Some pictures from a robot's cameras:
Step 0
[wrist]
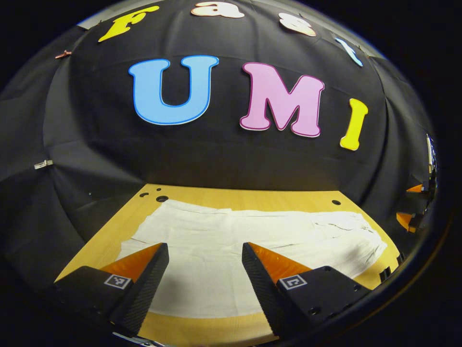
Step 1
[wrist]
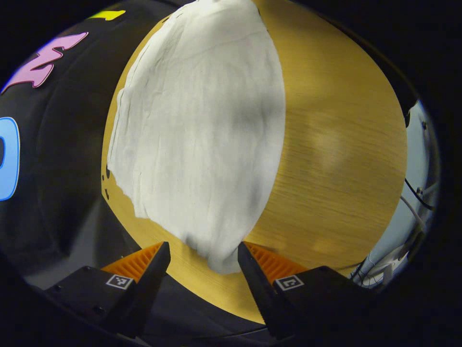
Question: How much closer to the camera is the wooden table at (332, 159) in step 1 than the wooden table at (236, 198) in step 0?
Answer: 588 millimeters

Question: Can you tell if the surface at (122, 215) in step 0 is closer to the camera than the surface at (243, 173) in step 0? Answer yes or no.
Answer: Yes

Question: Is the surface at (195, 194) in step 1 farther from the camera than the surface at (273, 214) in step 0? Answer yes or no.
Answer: No

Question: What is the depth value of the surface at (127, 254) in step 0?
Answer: ~283 millimeters

